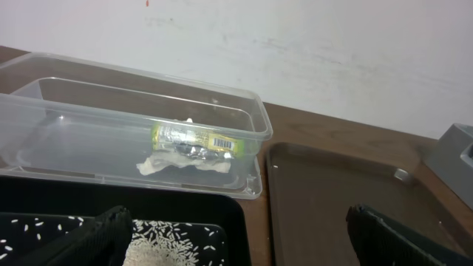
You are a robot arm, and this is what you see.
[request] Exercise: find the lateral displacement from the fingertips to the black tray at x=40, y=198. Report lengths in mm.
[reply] Left by 198 mm
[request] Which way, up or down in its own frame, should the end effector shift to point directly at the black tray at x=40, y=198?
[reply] Down
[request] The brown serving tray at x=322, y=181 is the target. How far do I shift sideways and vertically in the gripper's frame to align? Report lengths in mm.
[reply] Right by 139 mm, down by 172 mm
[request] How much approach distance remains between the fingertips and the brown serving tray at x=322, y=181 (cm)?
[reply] 24.9 cm
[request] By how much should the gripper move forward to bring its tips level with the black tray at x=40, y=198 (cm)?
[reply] 11.4 cm
